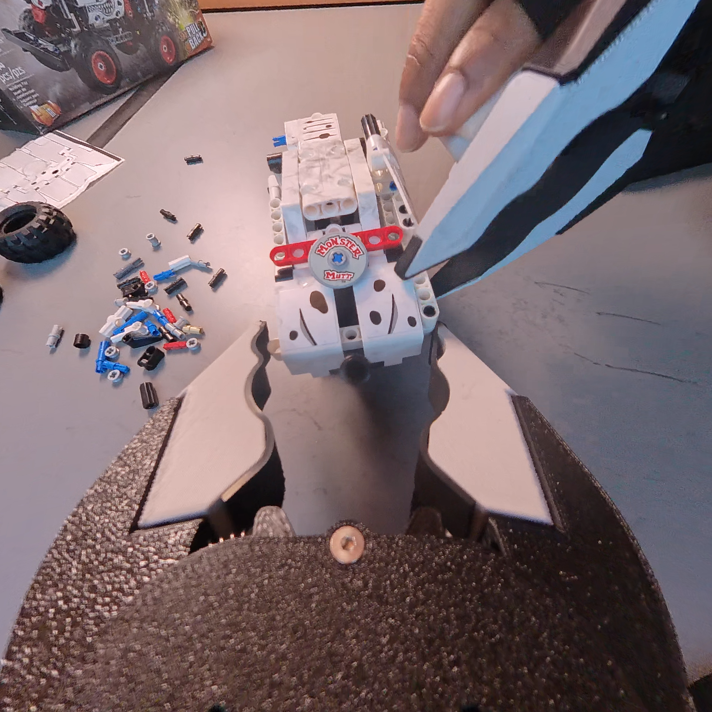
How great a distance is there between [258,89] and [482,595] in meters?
0.500

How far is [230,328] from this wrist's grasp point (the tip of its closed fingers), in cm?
10.4

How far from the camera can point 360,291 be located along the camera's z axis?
123 mm

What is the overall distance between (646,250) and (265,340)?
263mm

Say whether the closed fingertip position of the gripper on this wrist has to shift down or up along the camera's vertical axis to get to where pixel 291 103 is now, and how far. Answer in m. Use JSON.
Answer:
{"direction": "up", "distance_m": 0.274}

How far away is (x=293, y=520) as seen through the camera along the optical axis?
151mm

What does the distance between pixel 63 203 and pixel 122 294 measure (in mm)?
155

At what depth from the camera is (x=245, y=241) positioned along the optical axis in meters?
0.246

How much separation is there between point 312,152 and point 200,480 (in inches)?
6.17

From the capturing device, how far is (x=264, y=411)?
0.179 meters

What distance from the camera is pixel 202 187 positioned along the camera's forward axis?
11.17 inches

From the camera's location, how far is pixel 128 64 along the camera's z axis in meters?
0.371

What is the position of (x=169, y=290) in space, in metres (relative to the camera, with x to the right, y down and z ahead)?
(-0.139, -0.049, 0.222)

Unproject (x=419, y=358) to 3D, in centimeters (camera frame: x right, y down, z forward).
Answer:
(4.0, 0.1, 18.6)

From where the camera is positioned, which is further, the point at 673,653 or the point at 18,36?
the point at 18,36

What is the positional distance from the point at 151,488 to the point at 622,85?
164 millimetres

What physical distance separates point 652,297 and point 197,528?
0.267 meters

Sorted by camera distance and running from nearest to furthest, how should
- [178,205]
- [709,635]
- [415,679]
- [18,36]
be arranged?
1. [415,679]
2. [709,635]
3. [178,205]
4. [18,36]

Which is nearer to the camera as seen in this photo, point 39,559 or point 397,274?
point 397,274

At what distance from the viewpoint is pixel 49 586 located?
5.0 centimetres

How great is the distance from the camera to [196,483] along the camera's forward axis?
66 millimetres

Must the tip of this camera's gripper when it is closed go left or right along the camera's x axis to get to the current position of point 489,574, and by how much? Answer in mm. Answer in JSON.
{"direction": "right", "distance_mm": 22}

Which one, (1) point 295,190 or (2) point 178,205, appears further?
(2) point 178,205

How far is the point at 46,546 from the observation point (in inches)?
6.06

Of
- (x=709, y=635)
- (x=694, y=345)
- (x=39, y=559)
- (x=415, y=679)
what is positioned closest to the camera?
(x=415, y=679)

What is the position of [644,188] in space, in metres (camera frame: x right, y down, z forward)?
(0.227, -0.131, 0.235)

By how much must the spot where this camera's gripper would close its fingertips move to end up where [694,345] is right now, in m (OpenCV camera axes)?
(0.197, 0.008, 0.022)
